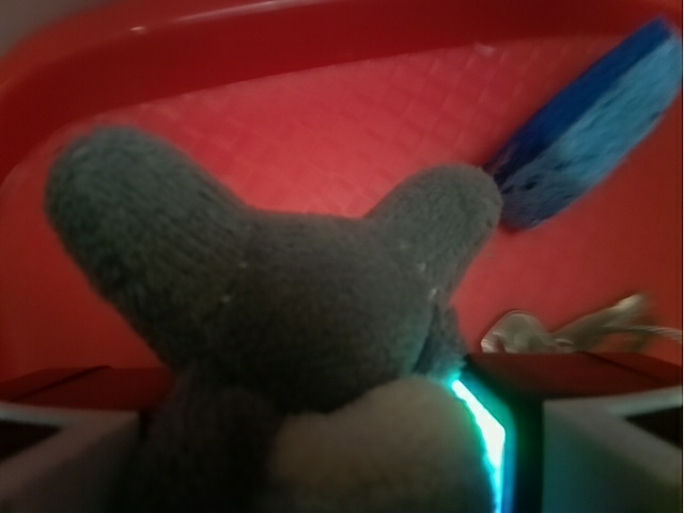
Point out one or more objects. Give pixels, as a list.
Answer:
- gray animal (289, 311)

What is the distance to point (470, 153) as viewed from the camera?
0.119m
